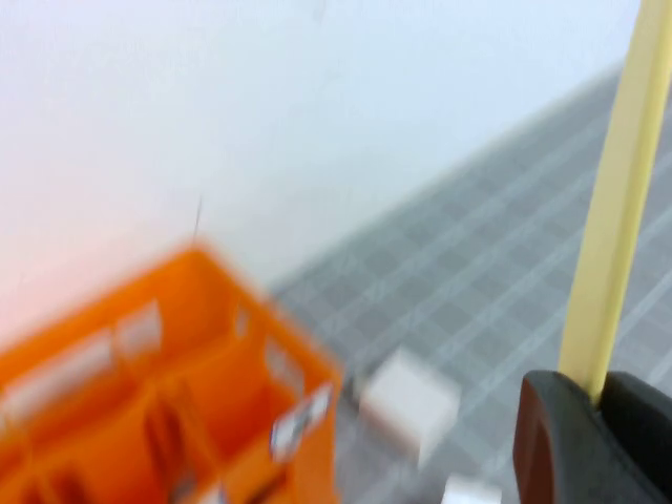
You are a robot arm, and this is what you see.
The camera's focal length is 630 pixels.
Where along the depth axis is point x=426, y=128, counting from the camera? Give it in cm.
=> 61.9 cm
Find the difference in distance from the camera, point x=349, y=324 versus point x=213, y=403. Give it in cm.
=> 20.7 cm
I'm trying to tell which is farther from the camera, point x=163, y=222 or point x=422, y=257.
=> point x=422, y=257
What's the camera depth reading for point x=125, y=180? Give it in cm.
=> 38.9 cm
